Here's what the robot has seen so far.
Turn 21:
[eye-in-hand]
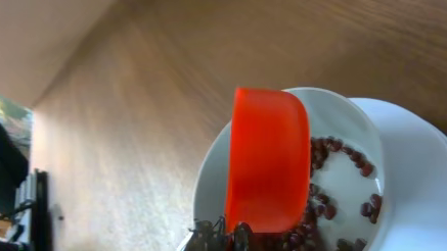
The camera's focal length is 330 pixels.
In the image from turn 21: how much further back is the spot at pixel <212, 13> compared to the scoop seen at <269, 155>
0.381 m
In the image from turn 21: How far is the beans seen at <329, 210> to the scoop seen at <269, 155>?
0.111 m
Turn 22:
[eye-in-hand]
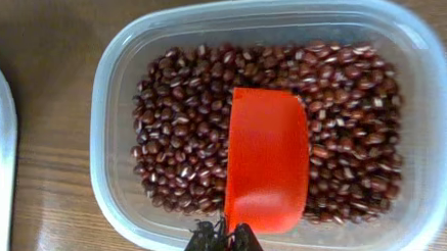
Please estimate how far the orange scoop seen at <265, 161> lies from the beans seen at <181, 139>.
0.085 m
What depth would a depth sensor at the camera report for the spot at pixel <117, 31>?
0.255 m
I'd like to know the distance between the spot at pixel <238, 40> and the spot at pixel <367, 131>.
0.078 m
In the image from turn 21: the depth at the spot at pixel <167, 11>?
0.603 m
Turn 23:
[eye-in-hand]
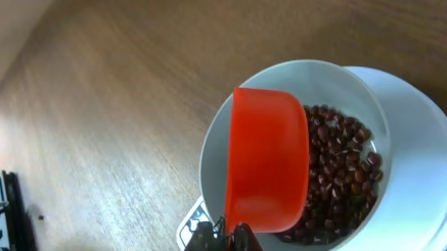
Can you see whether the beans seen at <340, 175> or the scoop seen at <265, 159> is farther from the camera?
the beans
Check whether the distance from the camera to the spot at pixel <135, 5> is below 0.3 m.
no
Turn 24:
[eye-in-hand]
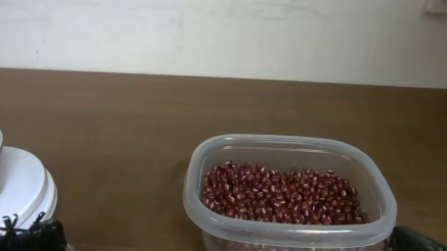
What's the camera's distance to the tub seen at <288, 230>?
0.221 m
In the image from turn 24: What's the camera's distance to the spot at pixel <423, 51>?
0.582 m
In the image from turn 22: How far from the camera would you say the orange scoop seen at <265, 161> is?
0.102 m
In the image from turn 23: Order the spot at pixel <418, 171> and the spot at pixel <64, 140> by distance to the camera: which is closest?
the spot at pixel <418, 171>
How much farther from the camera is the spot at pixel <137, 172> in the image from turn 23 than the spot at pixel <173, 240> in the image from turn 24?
0.097 m
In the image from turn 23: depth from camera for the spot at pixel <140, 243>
0.356 m
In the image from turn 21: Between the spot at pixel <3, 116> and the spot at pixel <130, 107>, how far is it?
2.286 m
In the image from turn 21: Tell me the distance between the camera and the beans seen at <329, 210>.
0.199 m
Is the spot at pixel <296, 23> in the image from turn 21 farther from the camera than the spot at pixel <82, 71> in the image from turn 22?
yes
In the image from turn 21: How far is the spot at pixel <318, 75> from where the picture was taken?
0.305 m
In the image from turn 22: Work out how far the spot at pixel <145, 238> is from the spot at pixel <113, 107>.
0.068 m
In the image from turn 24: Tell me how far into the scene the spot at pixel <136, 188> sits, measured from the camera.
0.358 m
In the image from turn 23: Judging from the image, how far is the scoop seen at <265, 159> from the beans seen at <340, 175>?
0.116 m
